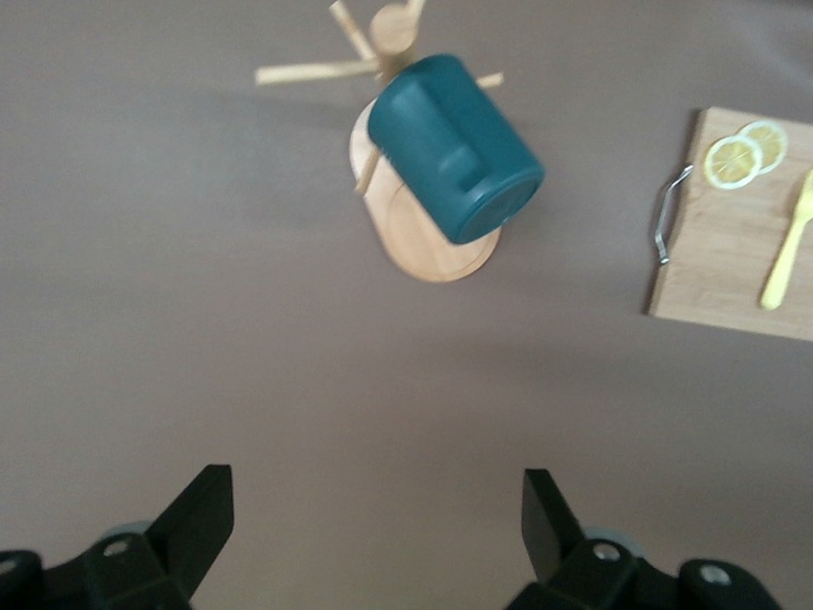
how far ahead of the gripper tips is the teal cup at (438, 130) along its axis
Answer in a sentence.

Measured along the approach axis, the fingertips are short of the teal cup at (438, 130) by 13.2cm.

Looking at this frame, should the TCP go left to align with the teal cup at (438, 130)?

No.

